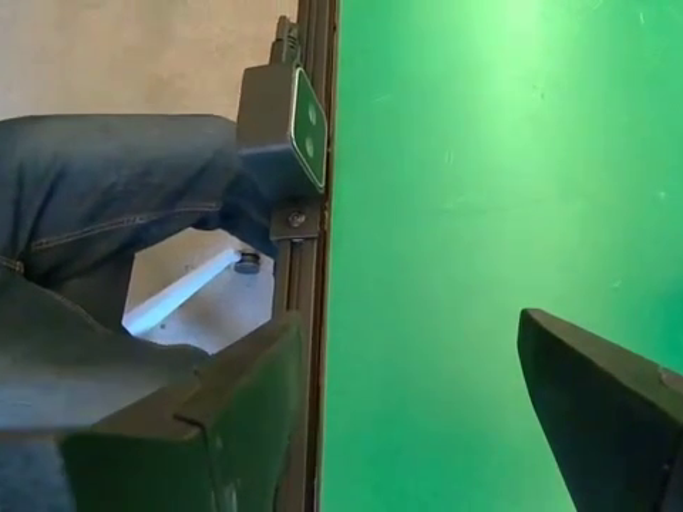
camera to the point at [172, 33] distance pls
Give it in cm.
147.3 cm
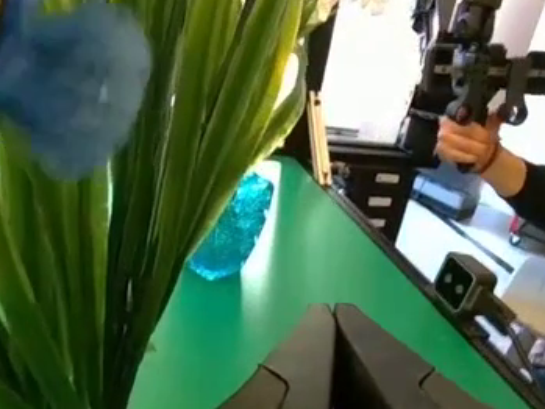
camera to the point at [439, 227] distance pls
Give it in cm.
277.2 cm
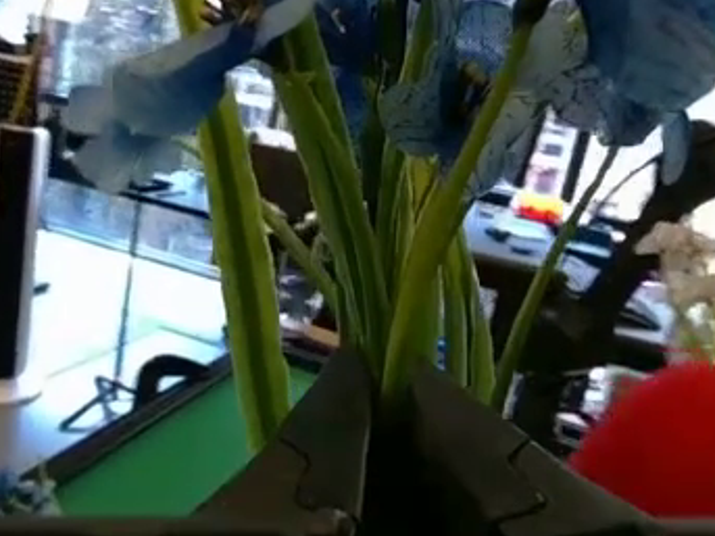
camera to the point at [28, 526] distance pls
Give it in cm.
3.6 cm
